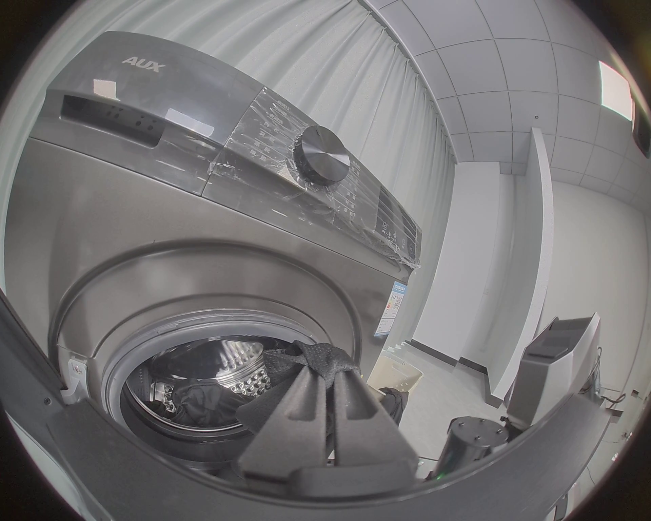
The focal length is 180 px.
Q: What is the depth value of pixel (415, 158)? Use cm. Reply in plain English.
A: Depth: 132.6 centimetres.
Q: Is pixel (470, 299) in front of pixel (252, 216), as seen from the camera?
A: no
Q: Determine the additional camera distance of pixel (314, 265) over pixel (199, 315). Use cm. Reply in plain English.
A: 5.5 centimetres behind.
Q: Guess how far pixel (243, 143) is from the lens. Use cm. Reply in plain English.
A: Pixel (243, 143) sits about 11.1 centimetres away.
